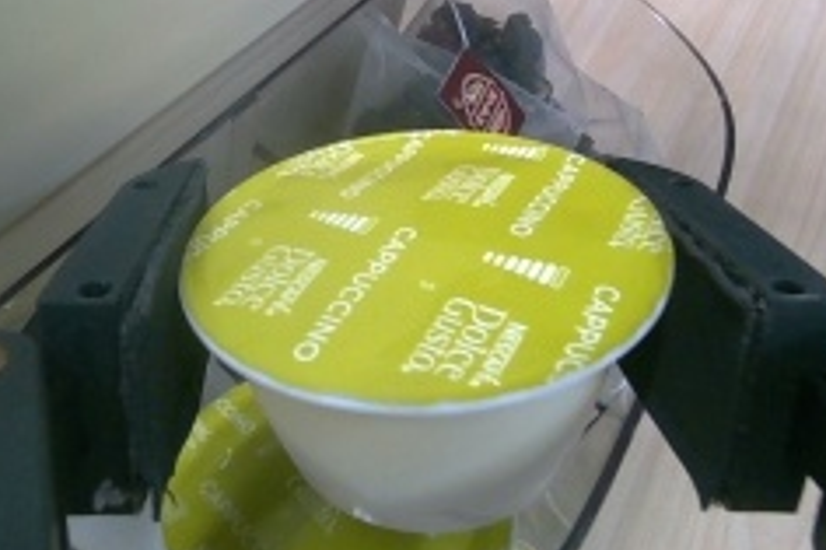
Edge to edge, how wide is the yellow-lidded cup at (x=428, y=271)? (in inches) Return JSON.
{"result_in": 1.8}
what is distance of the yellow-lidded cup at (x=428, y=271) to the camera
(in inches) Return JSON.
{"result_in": 3.0}
